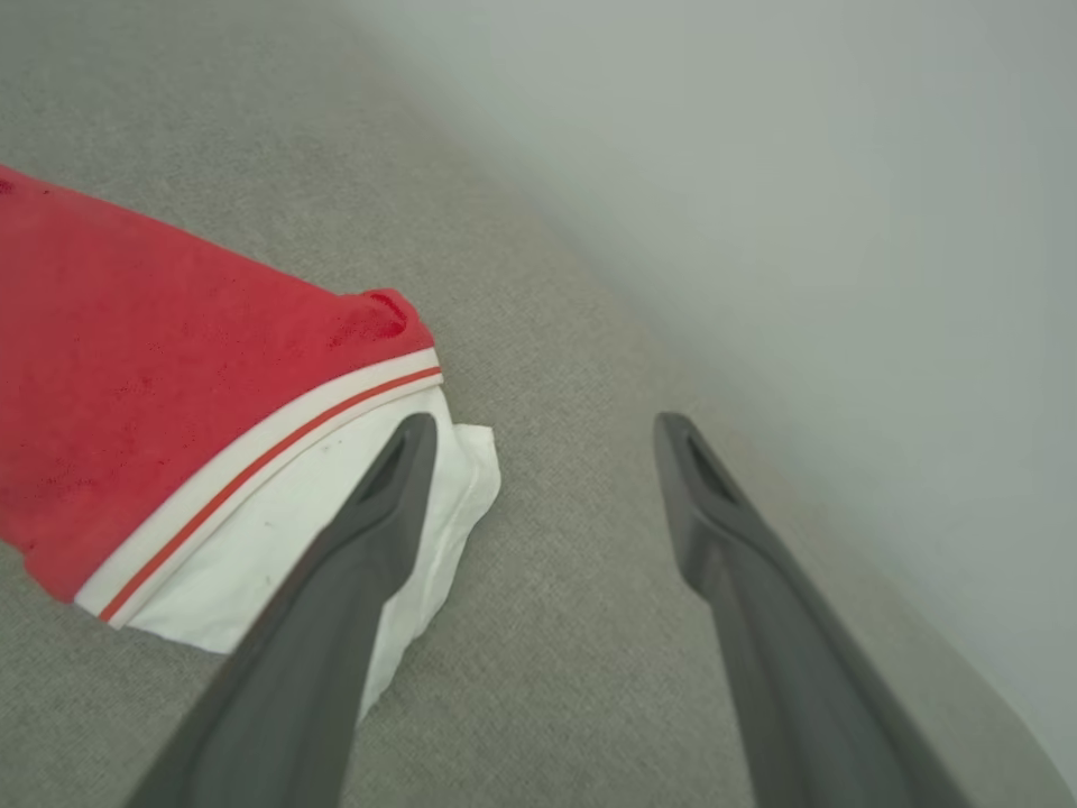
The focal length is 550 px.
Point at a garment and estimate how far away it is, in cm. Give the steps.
Position in the image: (194, 385)
Opposite edges: (63, 599), (194, 237)
Size in the image = √((194 − 63)² + (599 − 237)²) = 385 px
Actual size ≈ 14.2 cm
Distance = focal length × actual size ÷ size in the image = 550 × 14.2 ÷ 385 = 20.3 cm
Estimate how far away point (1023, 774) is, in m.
0.334
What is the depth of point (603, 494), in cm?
30.0
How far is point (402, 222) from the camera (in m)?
0.346
